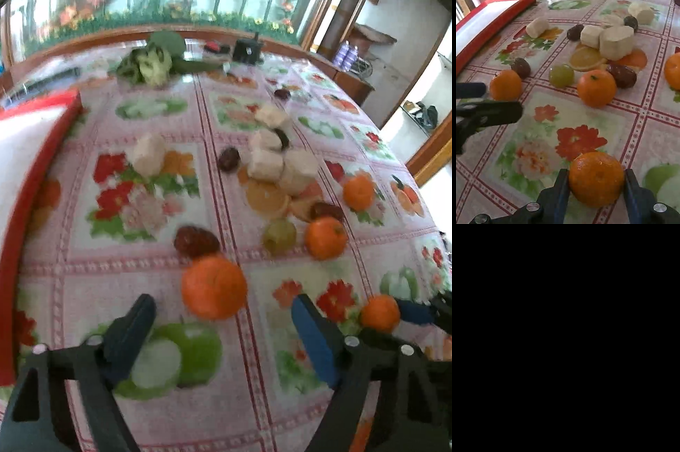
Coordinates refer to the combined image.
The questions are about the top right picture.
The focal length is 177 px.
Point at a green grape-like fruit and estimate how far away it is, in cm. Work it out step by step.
Pixel: (562, 75)
Edges: (548, 76), (575, 76)
Span in the image = 575 − 548 = 27 px
Physical span ≈ 2.5 cm
Depth = focal length × physical span / span in the image = 177 × 2.5 / 27 = 16.4 cm
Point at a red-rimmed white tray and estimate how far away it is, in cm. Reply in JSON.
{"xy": [486, 20], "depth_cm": 30.3}
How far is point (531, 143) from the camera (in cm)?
14.9
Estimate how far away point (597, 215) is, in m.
0.12
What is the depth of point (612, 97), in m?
0.15
